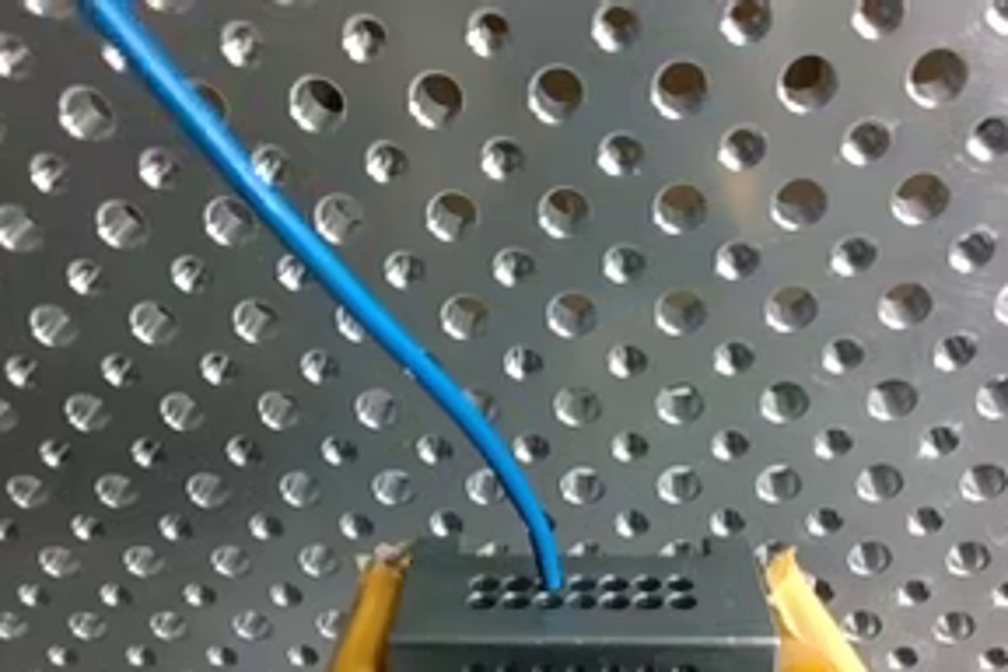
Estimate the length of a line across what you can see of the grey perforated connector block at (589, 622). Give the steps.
Physical size ≈ 4.0 cm
Opposite edges: (397, 622), (771, 622)
Apparent size = 771 − 397 = 374 px
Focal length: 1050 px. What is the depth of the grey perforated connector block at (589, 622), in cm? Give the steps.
Depth = focal length × physical size / apparent size = 1050 × 4.0 / 374 = 11.2 cm
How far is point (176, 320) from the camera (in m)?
0.202
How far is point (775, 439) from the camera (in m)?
0.210
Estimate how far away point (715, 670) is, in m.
0.111
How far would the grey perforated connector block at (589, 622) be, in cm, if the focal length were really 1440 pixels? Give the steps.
Depth = focal length × physical size / apparent size = 1440 × 4.0 / 374 = 15.4 cm
